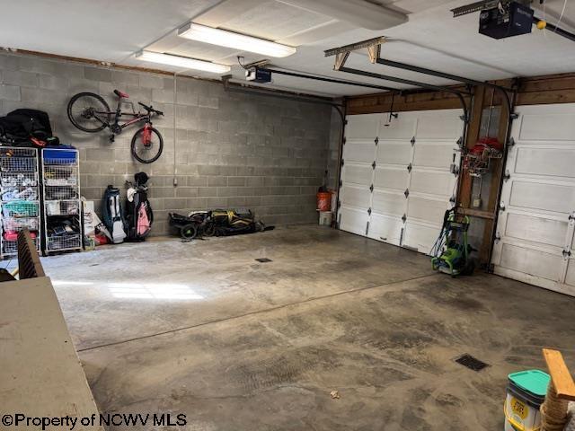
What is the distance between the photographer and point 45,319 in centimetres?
156

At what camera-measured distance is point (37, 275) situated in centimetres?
201

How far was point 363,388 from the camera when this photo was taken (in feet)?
8.89

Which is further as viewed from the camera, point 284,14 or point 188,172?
point 188,172

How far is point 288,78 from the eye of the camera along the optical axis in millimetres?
6227

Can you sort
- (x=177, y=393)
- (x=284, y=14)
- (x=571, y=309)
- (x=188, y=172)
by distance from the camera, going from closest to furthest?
(x=177, y=393), (x=284, y=14), (x=571, y=309), (x=188, y=172)

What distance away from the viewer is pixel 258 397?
254 cm

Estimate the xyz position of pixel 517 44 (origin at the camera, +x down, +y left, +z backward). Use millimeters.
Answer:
(-1673, -2253, -3777)

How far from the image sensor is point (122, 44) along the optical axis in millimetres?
4641

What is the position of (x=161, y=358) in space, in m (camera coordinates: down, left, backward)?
(1.09, 0.96, -2.93)

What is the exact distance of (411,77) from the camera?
5703 millimetres

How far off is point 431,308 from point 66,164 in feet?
16.6

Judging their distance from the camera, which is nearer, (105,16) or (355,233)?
(105,16)

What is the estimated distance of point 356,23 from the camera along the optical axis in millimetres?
3043

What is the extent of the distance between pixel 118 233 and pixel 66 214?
87 cm

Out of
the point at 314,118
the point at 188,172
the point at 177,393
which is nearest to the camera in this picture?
the point at 177,393

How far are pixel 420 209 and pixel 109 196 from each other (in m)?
5.09

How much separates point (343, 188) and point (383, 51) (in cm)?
412

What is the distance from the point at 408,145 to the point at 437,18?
12.2 feet

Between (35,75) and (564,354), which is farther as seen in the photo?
(35,75)

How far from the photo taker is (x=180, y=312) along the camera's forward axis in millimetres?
3762

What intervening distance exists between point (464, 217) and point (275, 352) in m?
4.11

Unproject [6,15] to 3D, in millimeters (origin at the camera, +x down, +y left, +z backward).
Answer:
(-1902, 2671, -3676)
